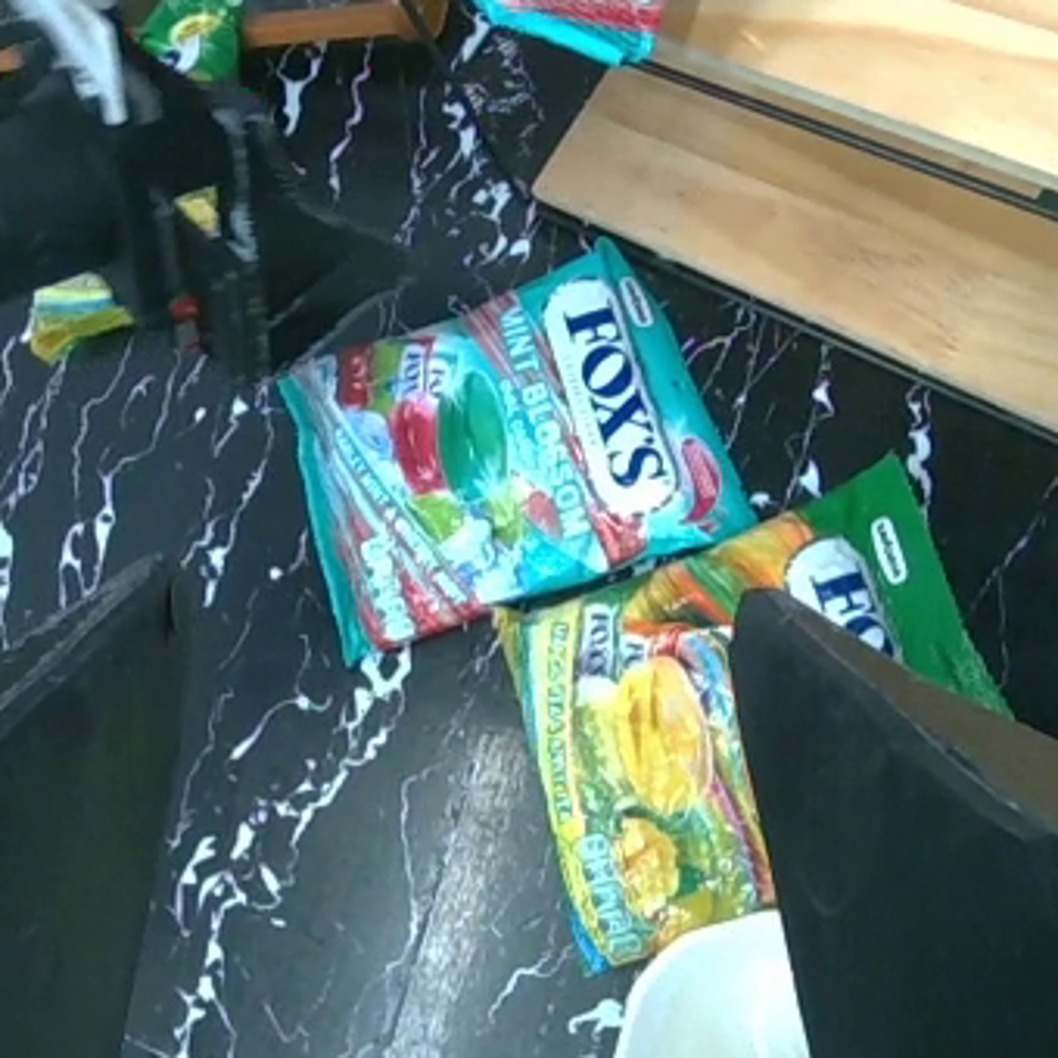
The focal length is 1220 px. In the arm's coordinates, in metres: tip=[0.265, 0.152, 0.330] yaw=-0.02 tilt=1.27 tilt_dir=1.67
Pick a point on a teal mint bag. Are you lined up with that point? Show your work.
Teal mint bag: pixel (521, 449)
Going straight down, the gripper lands at: (794, 809)
Gap right in the image: about -0.085 m
Gap up in the image: about 0.134 m
Image right, in the arm's axes = (cos(yaw), sin(yaw)) = (cos(-0.02), sin(-0.02)) = (1.000, -0.020)
Image up, in the arm's axes = (-sin(yaw), cos(yaw)) = (0.020, 1.000)
Move = gap right * image right + gap up * image up = -0.085 * (1.000, -0.020) + 0.134 * (0.020, 1.000) = (-0.082, 0.136) m
New position = tip + move = (0.265, 0.152) + (-0.082, 0.136) = (0.183, 0.288) m
Length of the move = sqrt((-0.082)^2 + 0.136^2) = 0.159 m
Lined up (within 0.02 m)? 0.159 >= 0.02, so no
